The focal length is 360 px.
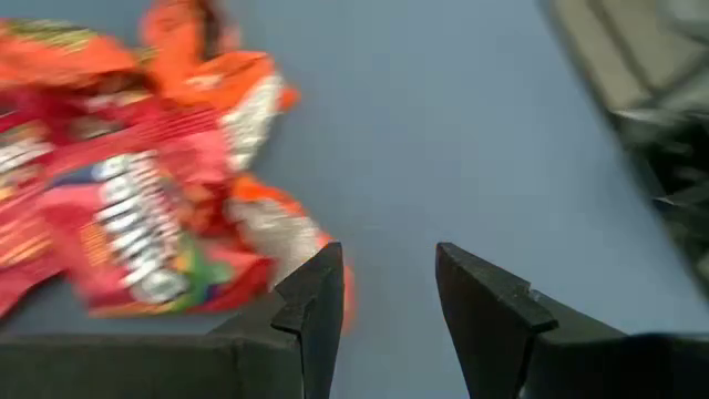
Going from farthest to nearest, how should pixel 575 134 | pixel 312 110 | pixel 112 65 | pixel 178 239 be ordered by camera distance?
pixel 575 134
pixel 312 110
pixel 112 65
pixel 178 239

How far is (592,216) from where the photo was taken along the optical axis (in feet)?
0.71

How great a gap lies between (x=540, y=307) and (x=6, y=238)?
173 mm

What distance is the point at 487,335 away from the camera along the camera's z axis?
7.2 centimetres

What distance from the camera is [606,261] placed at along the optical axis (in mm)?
204

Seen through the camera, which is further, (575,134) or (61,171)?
(575,134)

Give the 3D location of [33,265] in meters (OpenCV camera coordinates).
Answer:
(-0.117, 0.023, 0.128)

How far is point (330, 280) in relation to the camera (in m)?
0.08

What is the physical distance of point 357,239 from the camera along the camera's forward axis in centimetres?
17.1

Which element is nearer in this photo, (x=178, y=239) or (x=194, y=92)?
(x=178, y=239)

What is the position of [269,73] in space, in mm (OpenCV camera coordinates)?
(-42, -62, 172)

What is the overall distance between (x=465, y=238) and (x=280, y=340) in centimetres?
14.9

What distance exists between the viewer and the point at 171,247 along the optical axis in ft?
0.40

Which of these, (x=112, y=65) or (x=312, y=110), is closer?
(x=112, y=65)

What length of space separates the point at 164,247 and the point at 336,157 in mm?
94

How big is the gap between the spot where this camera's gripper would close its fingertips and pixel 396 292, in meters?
0.06

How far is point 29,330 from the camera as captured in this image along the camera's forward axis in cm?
12.5

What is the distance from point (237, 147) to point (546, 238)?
0.559 feet

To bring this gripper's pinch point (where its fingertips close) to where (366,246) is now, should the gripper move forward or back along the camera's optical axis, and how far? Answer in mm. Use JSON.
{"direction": "forward", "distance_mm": 62}

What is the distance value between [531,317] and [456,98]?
0.19 metres

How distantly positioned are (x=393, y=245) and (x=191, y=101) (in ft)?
0.38

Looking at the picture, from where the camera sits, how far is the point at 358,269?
165 mm

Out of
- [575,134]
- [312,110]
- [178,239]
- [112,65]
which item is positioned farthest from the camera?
[575,134]

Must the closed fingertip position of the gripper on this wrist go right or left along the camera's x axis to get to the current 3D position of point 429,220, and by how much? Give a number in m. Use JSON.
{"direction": "right", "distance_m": 0.027}

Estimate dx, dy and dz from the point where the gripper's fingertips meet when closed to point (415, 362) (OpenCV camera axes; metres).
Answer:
(0.015, 0.050, 0.045)

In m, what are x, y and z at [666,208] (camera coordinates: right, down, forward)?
(0.196, 0.004, 0.225)

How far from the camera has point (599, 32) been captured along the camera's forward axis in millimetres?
311
